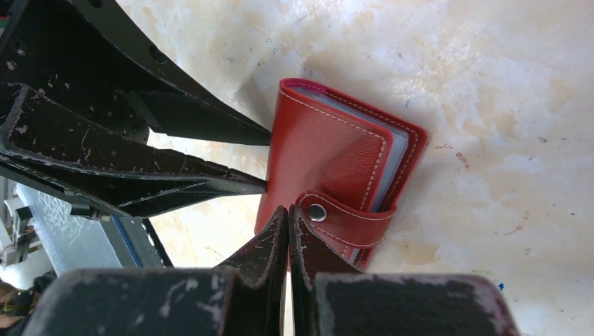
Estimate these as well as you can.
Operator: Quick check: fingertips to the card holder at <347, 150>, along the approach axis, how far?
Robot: 1.3 cm
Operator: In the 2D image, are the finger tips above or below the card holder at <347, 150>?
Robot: below
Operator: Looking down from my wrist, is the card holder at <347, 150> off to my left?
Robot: no
